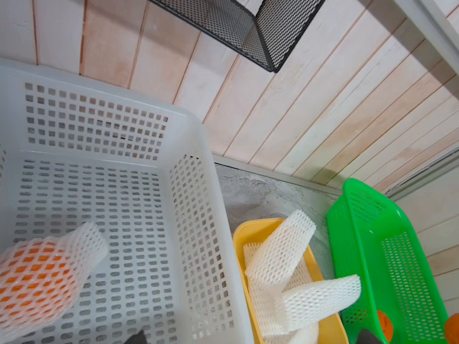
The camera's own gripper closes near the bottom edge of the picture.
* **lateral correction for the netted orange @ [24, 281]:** left
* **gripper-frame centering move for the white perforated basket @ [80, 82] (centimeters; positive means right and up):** -20.1, 7.2
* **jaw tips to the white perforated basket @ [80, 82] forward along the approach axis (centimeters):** 25.9
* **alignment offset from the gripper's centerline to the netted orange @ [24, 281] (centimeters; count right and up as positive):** -19.2, -6.5
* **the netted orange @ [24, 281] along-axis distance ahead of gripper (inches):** 3.8
